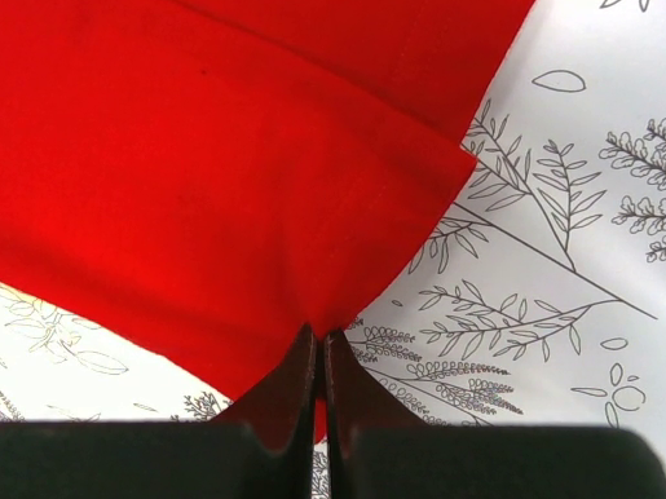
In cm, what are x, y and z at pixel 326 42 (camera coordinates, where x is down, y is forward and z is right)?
(-5.1, 12.6, -0.2)

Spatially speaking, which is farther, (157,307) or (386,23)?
(157,307)

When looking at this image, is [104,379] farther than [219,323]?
Yes

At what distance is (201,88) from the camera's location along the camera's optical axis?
13.6 centimetres

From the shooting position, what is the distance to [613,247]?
128 millimetres

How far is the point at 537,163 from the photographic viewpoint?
126 millimetres

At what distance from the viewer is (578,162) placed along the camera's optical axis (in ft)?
0.405

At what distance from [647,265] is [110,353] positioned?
168mm

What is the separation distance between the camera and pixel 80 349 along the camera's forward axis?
0.585ft

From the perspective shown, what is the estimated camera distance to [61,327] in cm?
17.7

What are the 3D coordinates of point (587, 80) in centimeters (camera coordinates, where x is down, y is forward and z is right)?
(-3.9, 11.8, 5.8)

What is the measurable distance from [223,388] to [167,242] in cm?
5.2

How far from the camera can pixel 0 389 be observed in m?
0.195

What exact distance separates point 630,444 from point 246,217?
122mm

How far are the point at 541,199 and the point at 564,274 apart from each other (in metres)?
0.021

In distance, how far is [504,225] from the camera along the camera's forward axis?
13.2cm

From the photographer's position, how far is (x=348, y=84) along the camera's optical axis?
0.417 feet

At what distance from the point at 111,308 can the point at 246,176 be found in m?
0.068

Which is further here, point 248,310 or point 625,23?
point 248,310

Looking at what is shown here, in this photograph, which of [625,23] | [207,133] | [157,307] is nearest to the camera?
[625,23]

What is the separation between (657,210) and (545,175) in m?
0.028

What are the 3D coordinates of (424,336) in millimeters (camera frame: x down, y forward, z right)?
(25, 147, 27)

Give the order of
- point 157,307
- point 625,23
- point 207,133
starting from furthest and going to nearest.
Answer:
point 157,307 > point 207,133 > point 625,23
